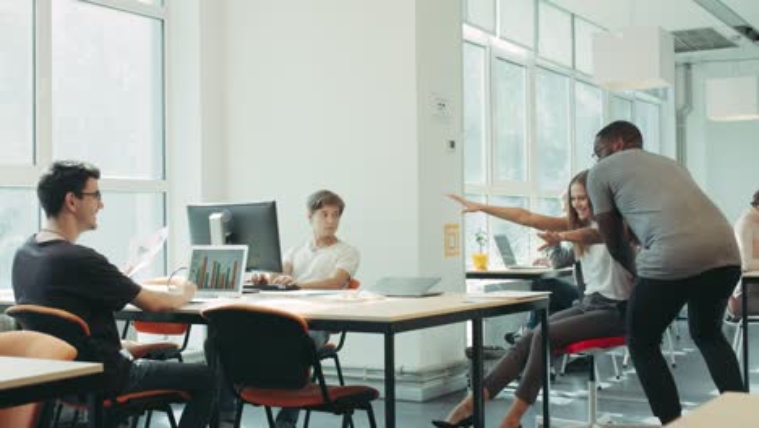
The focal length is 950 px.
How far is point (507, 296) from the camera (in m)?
3.69
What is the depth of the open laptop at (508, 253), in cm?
686.9
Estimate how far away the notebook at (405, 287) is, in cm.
386.7
